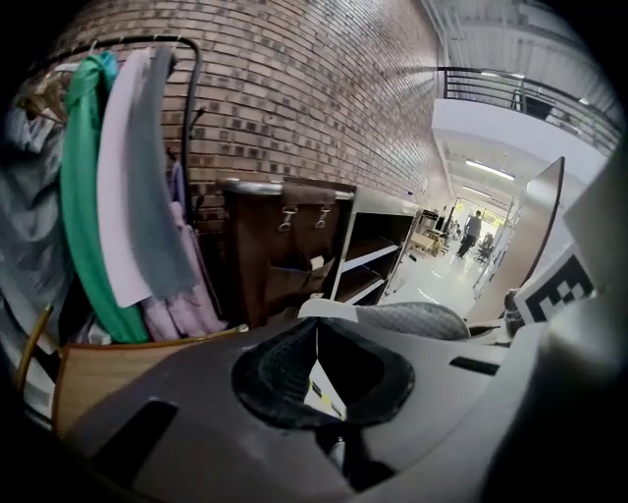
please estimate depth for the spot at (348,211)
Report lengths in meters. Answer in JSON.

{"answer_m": 0.438}

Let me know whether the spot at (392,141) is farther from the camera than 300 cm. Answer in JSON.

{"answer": false}

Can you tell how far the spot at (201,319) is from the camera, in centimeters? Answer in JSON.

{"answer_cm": 38.8}

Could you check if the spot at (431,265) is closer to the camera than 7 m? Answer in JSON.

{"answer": true}

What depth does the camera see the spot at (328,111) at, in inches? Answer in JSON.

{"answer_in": 28.3}

